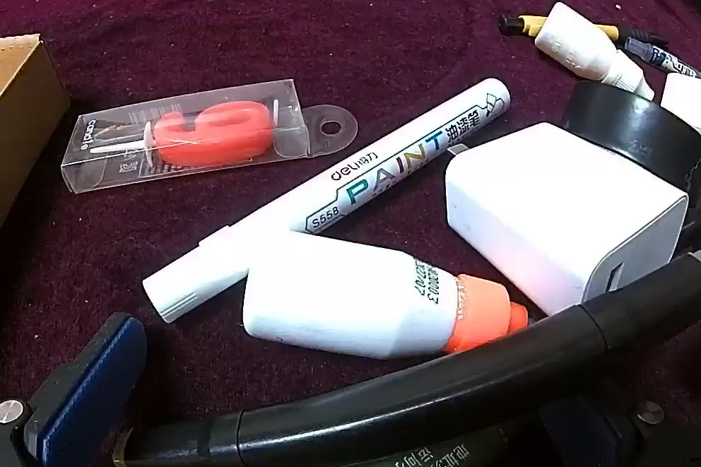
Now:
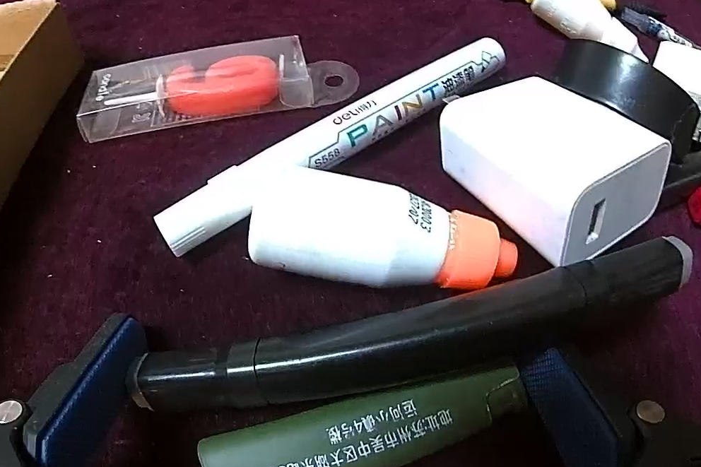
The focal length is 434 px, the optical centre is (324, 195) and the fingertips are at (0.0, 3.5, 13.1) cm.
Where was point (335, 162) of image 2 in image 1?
[334, 220]
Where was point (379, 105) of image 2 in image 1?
[380, 158]
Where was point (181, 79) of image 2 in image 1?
[169, 126]
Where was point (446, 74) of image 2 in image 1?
[450, 121]
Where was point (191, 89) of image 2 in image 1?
[180, 138]
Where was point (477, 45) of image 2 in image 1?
[481, 87]
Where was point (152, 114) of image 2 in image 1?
[140, 163]
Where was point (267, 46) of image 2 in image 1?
[260, 91]
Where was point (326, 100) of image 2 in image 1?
[324, 150]
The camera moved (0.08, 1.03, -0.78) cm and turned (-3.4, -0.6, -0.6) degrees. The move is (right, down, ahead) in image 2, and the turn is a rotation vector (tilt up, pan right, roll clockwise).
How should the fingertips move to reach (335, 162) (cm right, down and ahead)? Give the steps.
Same point in image 1: (334, 220)
Lens distortion: small
With the camera's turn undone = (334, 220) rotated by (3.4, 0.6, 0.6) degrees = (338, 194)
Disparity in y = 194 - 162 = 32 px
Pixels from centre = 194 - 195 = -1 px
Depth = (focal length * move down - pixels from centre * move ahead) / disparity = (434 * 1.03 - (-1) * (-0.78)) / 32 = (447.02 - 0.78) / 32 = 446.24 / 32 = 13.9 cm
Right of the camera = (x - centre x) * depth / focal length = (335 - 324) * 13.9 / 434 = 0.4 cm
Down from the camera = (y - centre y) * depth / focal length = (162 - 195) * 13.9 / 434 = -1.1 cm
Offset = (right, down, depth) - fingertips = (0.4, -1.1, 13.9) - (0.0, 3.5, 13.1) = (0.4, -4.6, 0.8) cm
Between the fingers? no
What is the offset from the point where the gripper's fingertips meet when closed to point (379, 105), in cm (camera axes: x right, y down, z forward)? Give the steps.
Same point in image 1: (380, 158)
Lens distortion: too large to triangulate
Estimated depth ≈ 14.1 cm
Right of the camera = (x - centre x) * depth / focal length = (379 - 324) * 14.1 / 434 = 1.8 cm
Down from the camera = (y - centre y) * depth / focal length = (105 - 195) * 14.1 / 434 = -2.9 cm
Offset = (right, down, depth) - fingertips = (1.8, -2.9, 14.1) - (0.0, 3.5, 13.1) = (1.8, -6.4, 1.0) cm
Between the fingers? no
